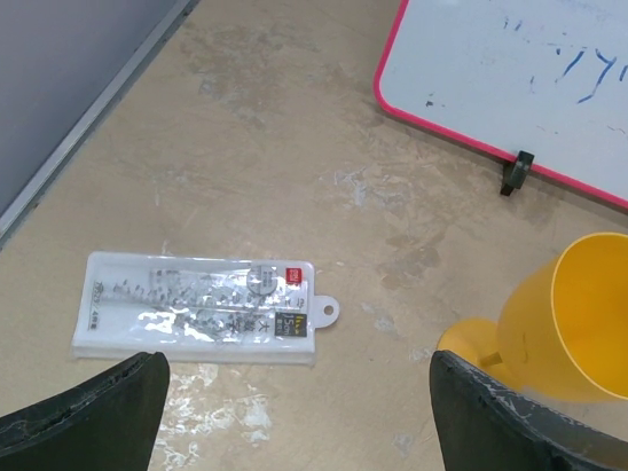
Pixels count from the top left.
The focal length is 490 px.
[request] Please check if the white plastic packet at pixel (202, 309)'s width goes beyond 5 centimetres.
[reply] Yes
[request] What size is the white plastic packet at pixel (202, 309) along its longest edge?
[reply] 19.2 centimetres
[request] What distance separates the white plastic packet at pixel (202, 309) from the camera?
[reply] 37.4 centimetres
